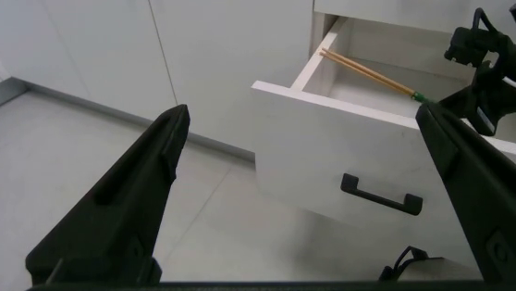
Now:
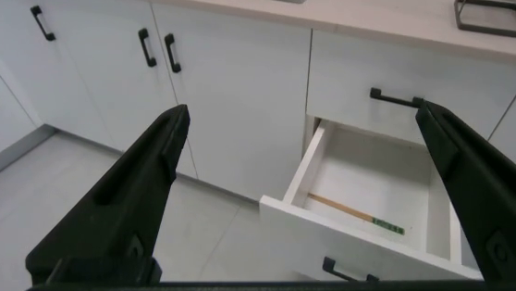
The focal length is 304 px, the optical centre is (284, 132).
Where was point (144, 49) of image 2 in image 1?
out of view
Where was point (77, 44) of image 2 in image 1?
out of view
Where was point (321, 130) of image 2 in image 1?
[331, 36]
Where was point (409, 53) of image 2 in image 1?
out of view
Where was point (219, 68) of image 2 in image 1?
out of view
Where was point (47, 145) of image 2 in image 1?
[17, 103]
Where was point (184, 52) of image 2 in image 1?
out of view
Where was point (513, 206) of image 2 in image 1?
on the gripper
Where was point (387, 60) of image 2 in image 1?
out of view
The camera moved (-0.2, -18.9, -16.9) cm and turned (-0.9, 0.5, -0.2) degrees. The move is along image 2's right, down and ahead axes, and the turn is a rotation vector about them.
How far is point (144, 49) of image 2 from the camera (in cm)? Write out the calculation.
Match in image 1: out of view, so can't triangulate
Estimated depth ≈ 75.4 cm
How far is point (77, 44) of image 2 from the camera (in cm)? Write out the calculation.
Match in image 1: out of view, so can't triangulate
Estimated depth ≈ 87.5 cm
